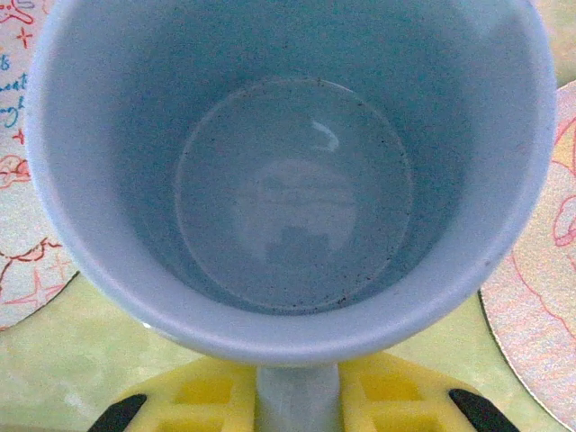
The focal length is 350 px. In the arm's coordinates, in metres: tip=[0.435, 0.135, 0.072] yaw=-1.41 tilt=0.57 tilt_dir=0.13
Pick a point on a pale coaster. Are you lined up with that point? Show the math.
Pale coaster: pixel (22, 225)
Where the gripper would land: (297, 353)
Gap right in the image ≈ -0.116 m
Gap up in the image ≈ 0.043 m
Image right, in the arm's axes = (cos(yaw), sin(yaw)) = (cos(-1.41), sin(-1.41)) = (0.160, -0.987)
Image up, in the arm's axes = (-sin(yaw), cos(yaw)) = (0.987, 0.160)
Move = gap right × image right + gap up × image up = -0.116 × (0.160, -0.987) + 0.043 × (0.987, 0.160) = (0.024, 0.121) m
New position = tip + move = (0.435, 0.135) + (0.024, 0.121) = (0.459, 0.256) m
Distance to move = √(0.024² + 0.121²) = 0.123 m
Lined up (within 0.02 m)? 0.123 ≥ 0.02, so no
